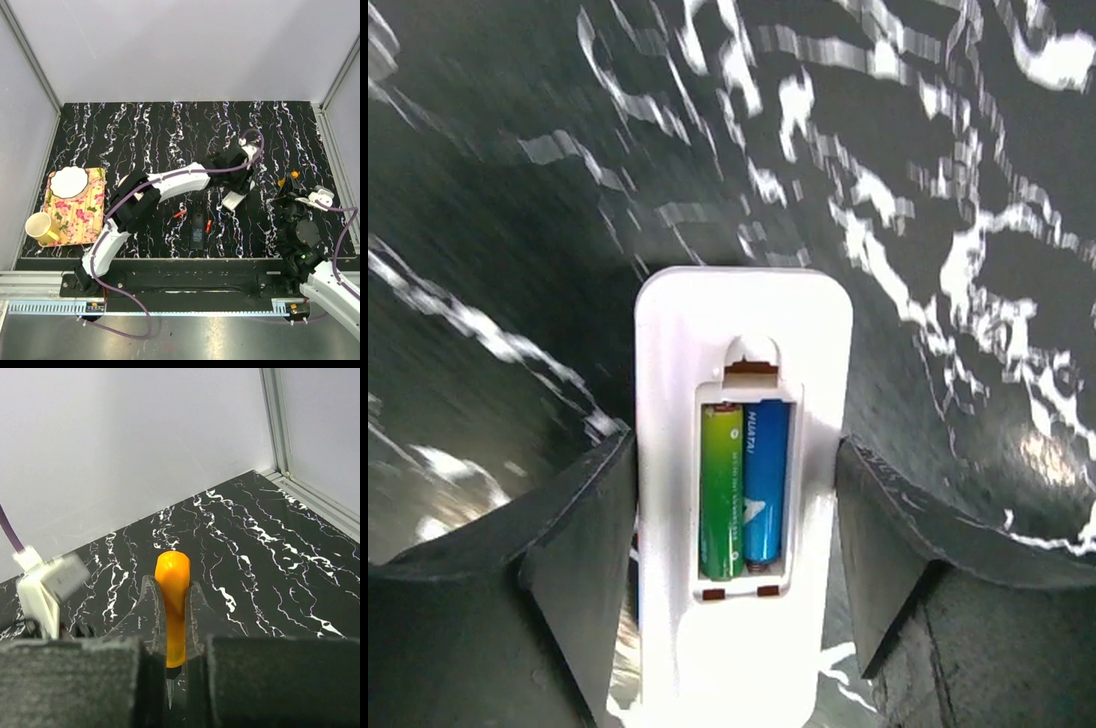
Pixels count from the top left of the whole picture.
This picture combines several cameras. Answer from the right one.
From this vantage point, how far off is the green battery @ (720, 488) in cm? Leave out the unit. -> 14.0
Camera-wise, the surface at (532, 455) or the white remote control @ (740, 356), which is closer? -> white remote control @ (740, 356)
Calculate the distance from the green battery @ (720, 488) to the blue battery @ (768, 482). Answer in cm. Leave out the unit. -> 1.2
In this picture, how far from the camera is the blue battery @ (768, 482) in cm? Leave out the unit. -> 14.3
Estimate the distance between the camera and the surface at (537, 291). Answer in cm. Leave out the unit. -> 17.1
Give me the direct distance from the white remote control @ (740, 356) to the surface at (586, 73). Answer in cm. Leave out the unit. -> 9.7
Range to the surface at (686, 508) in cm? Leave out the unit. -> 14.0
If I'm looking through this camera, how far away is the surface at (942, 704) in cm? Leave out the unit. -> 6.8
